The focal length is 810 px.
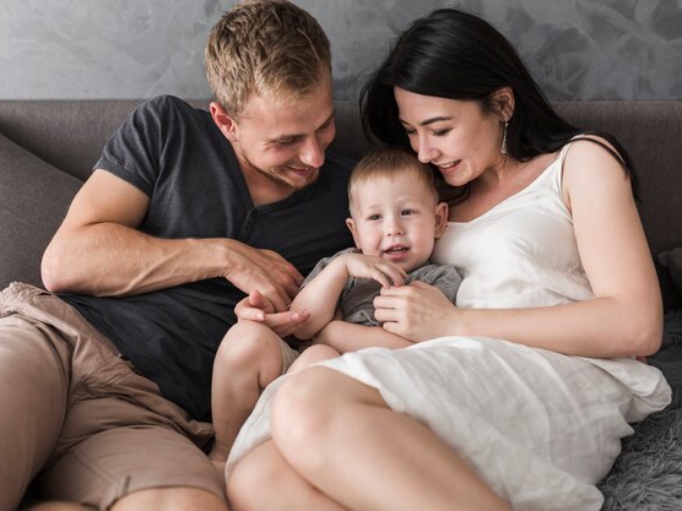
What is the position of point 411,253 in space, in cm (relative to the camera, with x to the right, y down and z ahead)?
(15, -1, 174)

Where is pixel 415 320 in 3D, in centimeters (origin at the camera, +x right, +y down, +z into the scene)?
(14, 13, 157)

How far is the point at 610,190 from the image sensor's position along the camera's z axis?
5.09 ft

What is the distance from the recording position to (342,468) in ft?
3.87

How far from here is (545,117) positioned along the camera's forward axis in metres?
1.78

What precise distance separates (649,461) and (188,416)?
909 mm

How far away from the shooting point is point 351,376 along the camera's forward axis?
4.29ft

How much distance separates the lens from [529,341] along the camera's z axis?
1509 mm

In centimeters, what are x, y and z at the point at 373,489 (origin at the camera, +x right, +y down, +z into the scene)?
(5, 33, 115)

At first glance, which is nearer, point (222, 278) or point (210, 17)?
point (222, 278)

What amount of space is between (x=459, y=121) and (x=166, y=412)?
0.85 metres

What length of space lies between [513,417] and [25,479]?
2.60 feet

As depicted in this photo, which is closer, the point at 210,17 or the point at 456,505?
the point at 456,505

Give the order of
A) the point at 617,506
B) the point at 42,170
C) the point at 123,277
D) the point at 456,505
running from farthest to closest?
1. the point at 42,170
2. the point at 123,277
3. the point at 617,506
4. the point at 456,505

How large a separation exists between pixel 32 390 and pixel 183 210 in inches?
22.0

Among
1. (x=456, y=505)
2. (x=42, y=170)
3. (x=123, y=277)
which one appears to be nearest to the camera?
(x=456, y=505)

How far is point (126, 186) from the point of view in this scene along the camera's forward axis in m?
1.76

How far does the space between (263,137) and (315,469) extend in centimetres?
79

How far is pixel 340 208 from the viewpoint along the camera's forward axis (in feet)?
6.30

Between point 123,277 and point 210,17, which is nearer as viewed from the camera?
point 123,277

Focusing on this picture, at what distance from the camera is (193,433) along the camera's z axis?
161 centimetres

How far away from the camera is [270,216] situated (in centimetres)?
186

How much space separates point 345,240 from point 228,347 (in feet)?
1.59
